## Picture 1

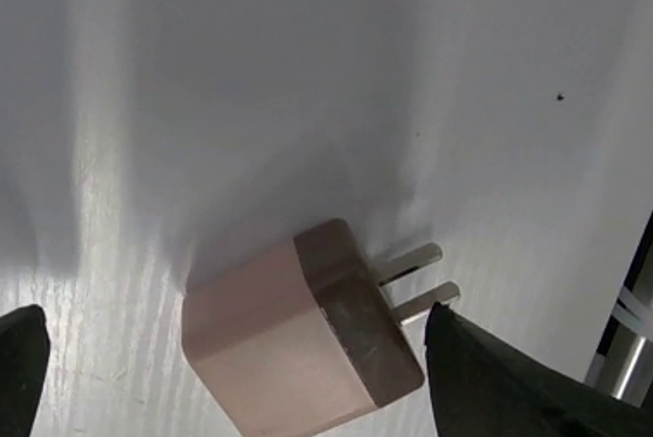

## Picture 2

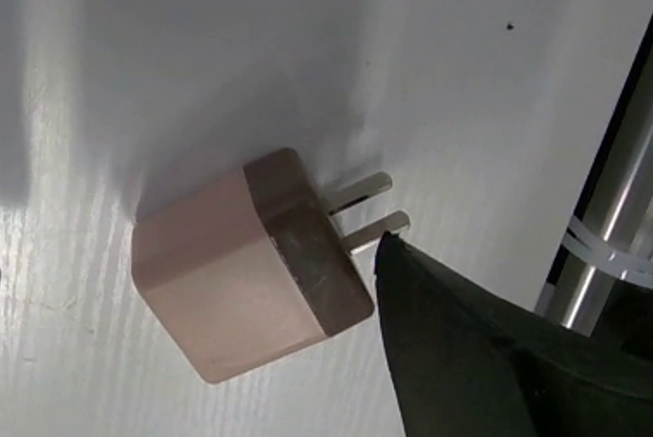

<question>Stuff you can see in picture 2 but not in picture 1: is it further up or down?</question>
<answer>down</answer>
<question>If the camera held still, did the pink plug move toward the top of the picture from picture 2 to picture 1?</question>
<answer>no</answer>
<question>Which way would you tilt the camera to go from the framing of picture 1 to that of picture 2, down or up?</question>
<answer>down</answer>
